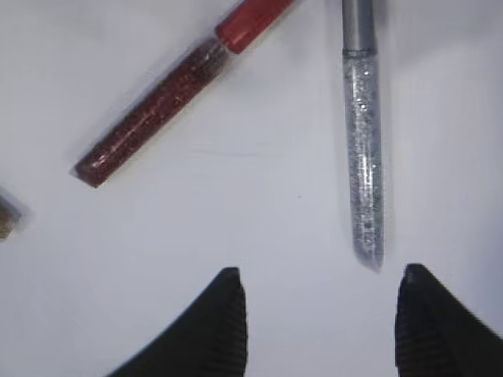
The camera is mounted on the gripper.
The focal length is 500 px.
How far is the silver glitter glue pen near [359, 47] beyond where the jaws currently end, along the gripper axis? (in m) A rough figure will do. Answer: Looks like 0.10 metres.
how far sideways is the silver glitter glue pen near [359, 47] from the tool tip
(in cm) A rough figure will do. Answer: Estimate: 2 centimetres to the right.
